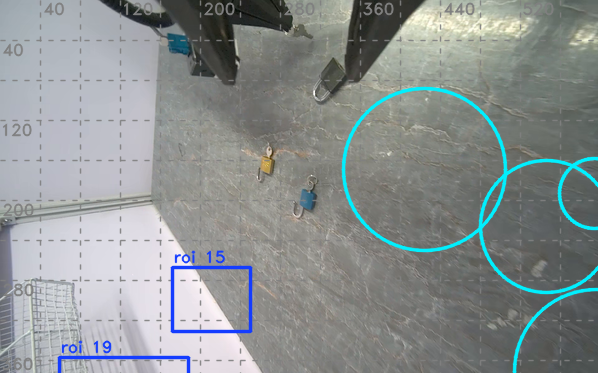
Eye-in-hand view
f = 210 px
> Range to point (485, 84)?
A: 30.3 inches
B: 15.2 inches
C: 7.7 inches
C
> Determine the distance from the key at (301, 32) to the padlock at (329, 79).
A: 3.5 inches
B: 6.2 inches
A
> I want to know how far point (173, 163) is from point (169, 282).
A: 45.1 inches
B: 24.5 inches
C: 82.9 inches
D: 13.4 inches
D
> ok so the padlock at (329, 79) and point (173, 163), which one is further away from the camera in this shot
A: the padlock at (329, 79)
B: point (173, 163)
B
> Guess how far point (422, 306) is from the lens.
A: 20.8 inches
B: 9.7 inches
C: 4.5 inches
B
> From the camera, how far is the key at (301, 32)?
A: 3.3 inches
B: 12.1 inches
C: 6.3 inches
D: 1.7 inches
B
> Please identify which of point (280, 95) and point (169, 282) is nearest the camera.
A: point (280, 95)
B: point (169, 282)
A
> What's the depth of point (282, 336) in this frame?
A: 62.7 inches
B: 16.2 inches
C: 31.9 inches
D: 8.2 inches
B
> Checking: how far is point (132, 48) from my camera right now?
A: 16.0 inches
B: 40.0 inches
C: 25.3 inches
C
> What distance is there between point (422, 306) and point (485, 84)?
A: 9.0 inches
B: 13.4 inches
A
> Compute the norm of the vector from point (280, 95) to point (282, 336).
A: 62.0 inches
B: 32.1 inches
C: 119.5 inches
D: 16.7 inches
D
